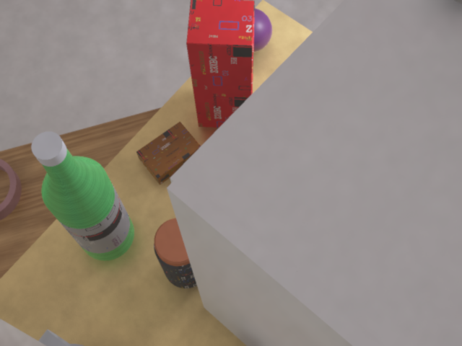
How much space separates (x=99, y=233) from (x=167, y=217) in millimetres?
148

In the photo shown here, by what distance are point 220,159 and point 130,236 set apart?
45.8 cm

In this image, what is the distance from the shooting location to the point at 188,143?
93.7cm

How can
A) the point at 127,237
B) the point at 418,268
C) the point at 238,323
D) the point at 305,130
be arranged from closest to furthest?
the point at 418,268 < the point at 305,130 < the point at 238,323 < the point at 127,237

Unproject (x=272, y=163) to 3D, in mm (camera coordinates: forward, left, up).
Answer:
(460, -29, 6)

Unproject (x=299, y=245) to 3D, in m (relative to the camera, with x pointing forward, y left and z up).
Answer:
(0.438, -0.045, -0.048)

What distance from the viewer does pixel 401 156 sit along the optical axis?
0.460m

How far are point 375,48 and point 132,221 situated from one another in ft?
1.709

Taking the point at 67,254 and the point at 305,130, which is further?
the point at 67,254

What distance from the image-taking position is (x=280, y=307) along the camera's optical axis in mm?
488

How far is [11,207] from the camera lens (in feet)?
3.036

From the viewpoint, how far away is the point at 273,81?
48.4 cm

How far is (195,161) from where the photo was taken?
462 mm

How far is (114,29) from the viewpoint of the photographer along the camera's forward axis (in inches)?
78.78

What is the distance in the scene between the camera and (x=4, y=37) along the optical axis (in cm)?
199.8

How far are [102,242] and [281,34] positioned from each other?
1.437 ft

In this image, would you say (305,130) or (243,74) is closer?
(305,130)
